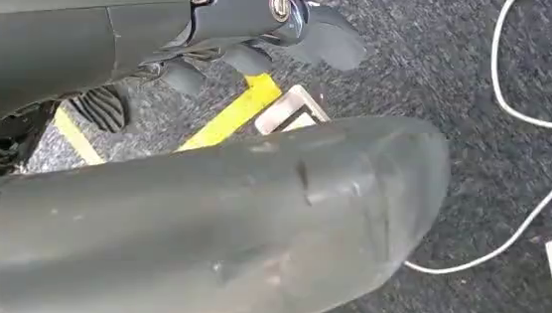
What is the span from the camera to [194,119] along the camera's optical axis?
89.6 centimetres

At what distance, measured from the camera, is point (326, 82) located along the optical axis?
77.6 cm

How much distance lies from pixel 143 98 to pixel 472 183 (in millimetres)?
660

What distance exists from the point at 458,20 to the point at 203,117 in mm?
491

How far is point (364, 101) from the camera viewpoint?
76.9 cm

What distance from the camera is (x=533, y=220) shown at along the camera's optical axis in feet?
2.506

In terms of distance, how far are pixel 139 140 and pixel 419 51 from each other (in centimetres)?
60.9

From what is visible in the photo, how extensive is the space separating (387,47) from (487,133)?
0.215 metres

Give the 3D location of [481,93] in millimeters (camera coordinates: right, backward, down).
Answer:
(321, -708, -98)

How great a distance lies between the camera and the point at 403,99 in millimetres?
748

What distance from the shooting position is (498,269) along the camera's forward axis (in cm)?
81.9

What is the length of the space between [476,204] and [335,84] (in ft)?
1.063

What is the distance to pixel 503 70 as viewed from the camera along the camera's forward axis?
0.687m

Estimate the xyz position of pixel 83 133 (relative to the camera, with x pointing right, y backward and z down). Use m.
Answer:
(-0.461, -0.998, -0.055)

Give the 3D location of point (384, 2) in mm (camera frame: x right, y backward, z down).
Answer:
(169, -696, -241)

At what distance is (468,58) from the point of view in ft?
2.278

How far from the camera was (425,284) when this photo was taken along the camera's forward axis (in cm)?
87.7

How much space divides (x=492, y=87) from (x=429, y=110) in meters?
0.097
